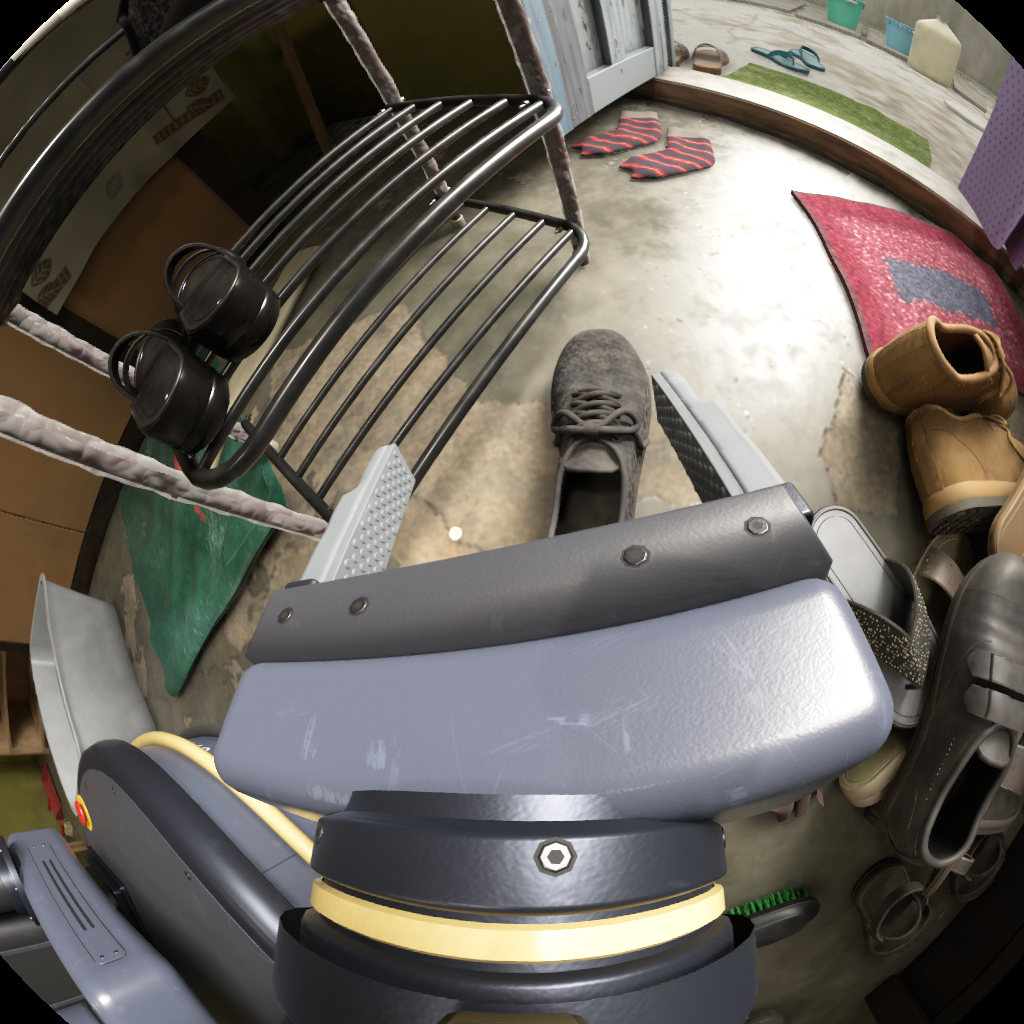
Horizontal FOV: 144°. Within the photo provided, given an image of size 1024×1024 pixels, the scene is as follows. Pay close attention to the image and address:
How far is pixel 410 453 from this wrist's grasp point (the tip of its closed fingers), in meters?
0.32

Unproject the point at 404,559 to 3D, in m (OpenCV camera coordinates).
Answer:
(-0.114, 0.051, 0.423)

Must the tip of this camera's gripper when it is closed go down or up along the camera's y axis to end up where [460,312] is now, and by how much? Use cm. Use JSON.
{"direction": "up", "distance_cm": 17.7}

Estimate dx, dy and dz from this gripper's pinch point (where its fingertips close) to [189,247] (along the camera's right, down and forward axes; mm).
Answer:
(-249, -169, 41)

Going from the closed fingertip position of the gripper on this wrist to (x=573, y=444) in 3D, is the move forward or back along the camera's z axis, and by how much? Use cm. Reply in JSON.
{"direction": "forward", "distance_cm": 16.1}

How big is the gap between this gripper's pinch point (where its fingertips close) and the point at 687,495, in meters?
0.26

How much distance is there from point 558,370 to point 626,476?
0.14 metres

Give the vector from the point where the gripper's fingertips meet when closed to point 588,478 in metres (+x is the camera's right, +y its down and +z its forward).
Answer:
(0.065, 0.001, 0.214)

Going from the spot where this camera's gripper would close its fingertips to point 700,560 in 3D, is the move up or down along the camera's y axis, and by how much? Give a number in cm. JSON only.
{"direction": "down", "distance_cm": 3.9}

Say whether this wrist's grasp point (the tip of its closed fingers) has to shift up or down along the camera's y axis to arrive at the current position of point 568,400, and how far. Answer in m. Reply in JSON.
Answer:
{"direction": "up", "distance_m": 0.067}

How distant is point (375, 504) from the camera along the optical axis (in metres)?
0.13

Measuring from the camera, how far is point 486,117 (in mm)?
239

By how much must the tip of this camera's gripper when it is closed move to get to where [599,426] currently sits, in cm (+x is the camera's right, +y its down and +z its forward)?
(6.3, -3.4, 15.1)

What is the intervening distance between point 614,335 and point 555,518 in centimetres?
19.6

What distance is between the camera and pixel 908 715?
20.4cm

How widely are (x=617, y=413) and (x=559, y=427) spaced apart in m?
0.05

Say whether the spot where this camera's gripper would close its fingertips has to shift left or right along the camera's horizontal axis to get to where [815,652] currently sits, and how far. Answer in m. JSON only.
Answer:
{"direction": "right", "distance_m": 0.033}

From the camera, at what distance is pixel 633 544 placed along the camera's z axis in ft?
0.21

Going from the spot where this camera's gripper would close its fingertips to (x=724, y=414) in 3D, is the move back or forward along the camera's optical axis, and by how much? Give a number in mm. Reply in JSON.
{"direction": "back", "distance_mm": 50}

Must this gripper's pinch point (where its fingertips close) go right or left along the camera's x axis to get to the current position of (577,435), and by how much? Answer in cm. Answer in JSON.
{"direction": "right", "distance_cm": 4.7}
